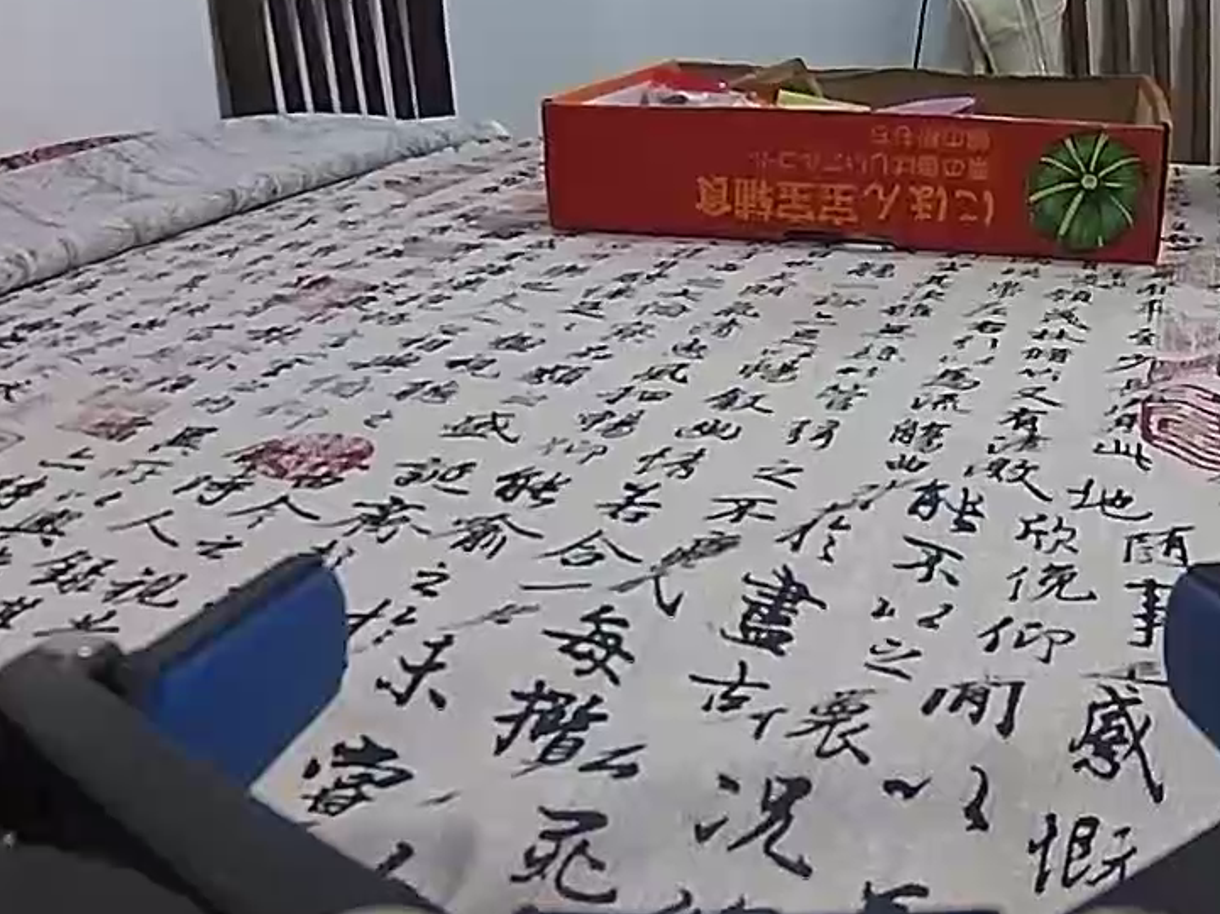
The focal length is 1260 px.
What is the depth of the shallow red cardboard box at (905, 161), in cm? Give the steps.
Actual size ≈ 32.3 cm
Opposite edges: (545, 148), (1164, 171)
Apparent size = √((1164 − 545)² + (171 − 148)²) = 619 px
Depth = focal length × actual size ÷ apparent size = 1260 × 32.3 ÷ 619 = 65.7 cm
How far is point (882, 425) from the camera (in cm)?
40.8
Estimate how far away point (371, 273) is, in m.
0.601
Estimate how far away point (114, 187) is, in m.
0.756
